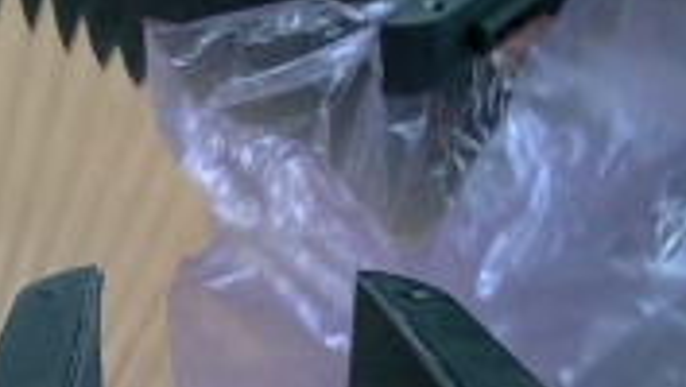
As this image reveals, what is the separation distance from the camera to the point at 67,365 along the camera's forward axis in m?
0.08

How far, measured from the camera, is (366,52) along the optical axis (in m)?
0.20

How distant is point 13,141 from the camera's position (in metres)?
0.20

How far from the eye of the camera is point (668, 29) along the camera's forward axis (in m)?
0.20

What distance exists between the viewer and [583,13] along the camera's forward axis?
200 millimetres

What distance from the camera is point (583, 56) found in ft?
0.65

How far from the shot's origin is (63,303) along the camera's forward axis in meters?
0.09

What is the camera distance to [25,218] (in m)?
0.22

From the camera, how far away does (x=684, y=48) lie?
0.640ft

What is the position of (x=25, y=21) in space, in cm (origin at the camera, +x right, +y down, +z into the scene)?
(-7.4, -4.1, 19.2)
